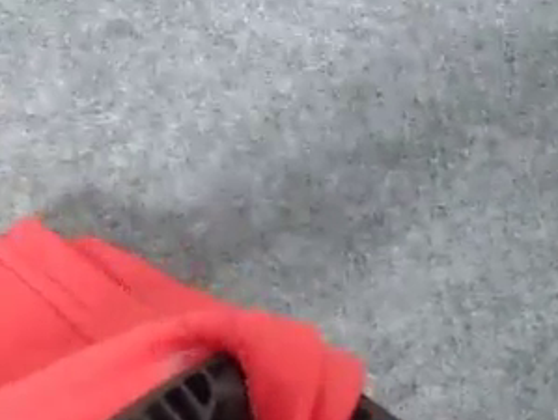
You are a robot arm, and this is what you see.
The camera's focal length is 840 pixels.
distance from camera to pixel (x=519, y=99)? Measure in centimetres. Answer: approximately 30.7cm
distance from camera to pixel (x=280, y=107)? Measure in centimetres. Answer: approximately 31.8cm
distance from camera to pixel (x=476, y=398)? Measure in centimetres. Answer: approximately 28.6cm
